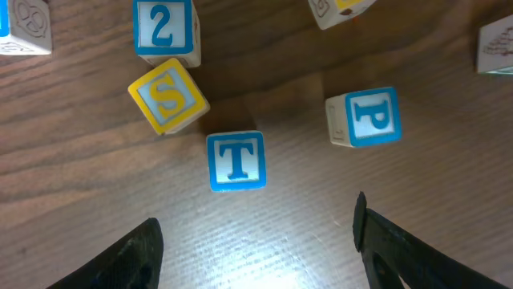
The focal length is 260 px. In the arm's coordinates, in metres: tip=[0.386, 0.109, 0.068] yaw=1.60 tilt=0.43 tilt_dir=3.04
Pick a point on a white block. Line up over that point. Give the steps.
White block: at (26, 32)
Going straight down, the gripper lands at: (247, 196)
Gap right in the image ≈ -0.119 m
Gap up in the image ≈ 0.094 m
Image right, in the arm's axes = (cos(yaw), sin(yaw)) = (cos(1.60), sin(1.60)) = (-0.029, 1.000)
Image up, in the arm's axes = (-sin(yaw), cos(yaw)) = (-1.000, -0.029)
Move = gap right · image right + gap up · image up = -0.119 · (-0.029, 1.000) + 0.094 · (-1.000, -0.029) = (-0.091, -0.122) m
Goal = tip + move = (0.386, 0.109) + (-0.091, -0.122) = (0.295, -0.013) m
Distance to move = √((-0.091)² + (-0.122)²) = 0.152 m
Lined up already (within 0.02 m)? 0.152 ≥ 0.02, so no
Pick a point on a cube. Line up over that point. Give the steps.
Cube: at (170, 99)
Going straight down, the gripper lands at: (247, 196)
Gap right in the image ≈ -0.041 m
Gap up in the image ≈ 0.057 m
Image right, in the arm's axes = (cos(yaw), sin(yaw)) = (cos(1.60), sin(1.60)) = (-0.029, 1.000)
Image up, in the arm's axes = (-sin(yaw), cos(yaw)) = (-1.000, -0.029)
Move = gap right · image right + gap up · image up = -0.041 · (-0.029, 1.000) + 0.057 · (-1.000, -0.029) = (-0.056, -0.043) m
Goal = tip + move = (0.386, 0.109) + (-0.056, -0.043) = (0.330, 0.066) m
Distance to move = √((-0.056)² + (-0.043)²) = 0.071 m
Lined up already (within 0.02 m)? 0.071 ≥ 0.02, so no
